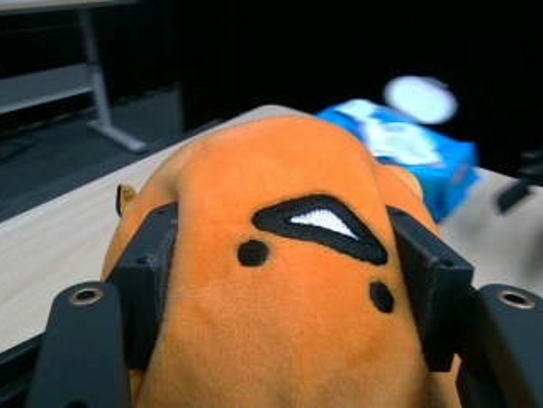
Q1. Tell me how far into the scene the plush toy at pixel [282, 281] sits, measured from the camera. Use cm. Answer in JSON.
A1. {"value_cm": 7.2}

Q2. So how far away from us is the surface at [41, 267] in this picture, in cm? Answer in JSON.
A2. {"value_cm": 33.9}

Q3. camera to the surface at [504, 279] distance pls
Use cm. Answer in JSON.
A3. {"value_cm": 37.9}

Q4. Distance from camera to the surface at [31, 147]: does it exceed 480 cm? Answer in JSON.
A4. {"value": false}

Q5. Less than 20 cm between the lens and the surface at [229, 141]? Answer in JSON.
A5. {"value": true}

